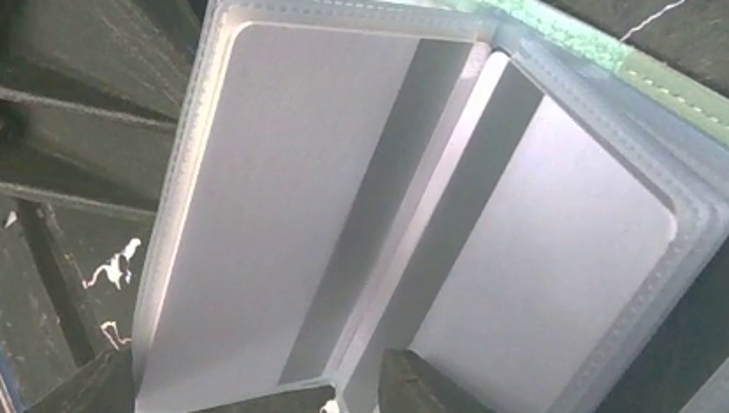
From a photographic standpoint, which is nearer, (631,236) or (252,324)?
(631,236)

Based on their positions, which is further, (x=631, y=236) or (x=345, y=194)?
(x=345, y=194)

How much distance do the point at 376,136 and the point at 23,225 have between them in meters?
0.216

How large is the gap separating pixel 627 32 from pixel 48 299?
243 millimetres

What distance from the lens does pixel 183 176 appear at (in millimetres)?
120

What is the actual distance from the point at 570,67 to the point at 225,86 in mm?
60

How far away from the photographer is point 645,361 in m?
0.130

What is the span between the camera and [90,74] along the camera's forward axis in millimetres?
152

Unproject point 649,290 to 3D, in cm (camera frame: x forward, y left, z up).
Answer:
(11.4, -4.0, -1.2)

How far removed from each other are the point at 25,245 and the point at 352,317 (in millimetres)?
194

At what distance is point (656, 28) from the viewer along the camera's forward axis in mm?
136

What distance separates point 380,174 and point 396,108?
1.3 cm

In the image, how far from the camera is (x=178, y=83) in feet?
0.476

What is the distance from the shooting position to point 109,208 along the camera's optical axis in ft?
0.526

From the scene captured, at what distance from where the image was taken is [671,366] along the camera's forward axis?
127 millimetres

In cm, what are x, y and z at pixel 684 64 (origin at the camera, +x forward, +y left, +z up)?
(13.4, -5.2, 2.3)

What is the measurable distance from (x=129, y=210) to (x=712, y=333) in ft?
0.369

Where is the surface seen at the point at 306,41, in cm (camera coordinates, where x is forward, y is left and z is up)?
(11.6, 0.9, 2.5)

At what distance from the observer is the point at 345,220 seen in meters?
0.143

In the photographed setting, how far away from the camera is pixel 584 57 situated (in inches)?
5.55
